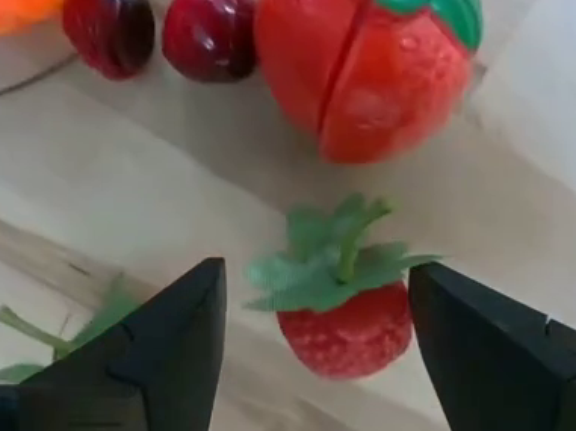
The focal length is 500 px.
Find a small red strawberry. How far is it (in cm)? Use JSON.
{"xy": [342, 325], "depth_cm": 11.4}
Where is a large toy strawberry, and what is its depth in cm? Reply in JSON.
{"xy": [369, 37], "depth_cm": 8.1}
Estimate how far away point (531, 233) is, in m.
0.127
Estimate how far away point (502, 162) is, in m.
0.123
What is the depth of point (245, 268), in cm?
13.5
